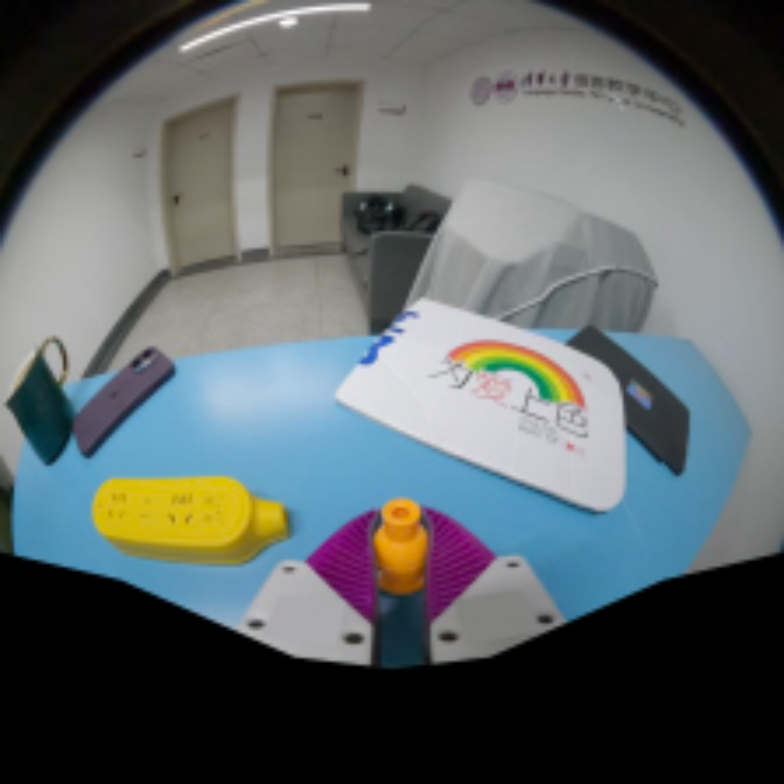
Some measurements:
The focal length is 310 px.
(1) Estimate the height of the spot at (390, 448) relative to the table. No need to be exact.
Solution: Its height is 0 centimetres.
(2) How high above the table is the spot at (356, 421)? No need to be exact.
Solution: Its height is 0 centimetres.
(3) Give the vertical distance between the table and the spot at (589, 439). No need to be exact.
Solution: Its height is 2 centimetres.
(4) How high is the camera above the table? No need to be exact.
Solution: The camera is at 21 centimetres.
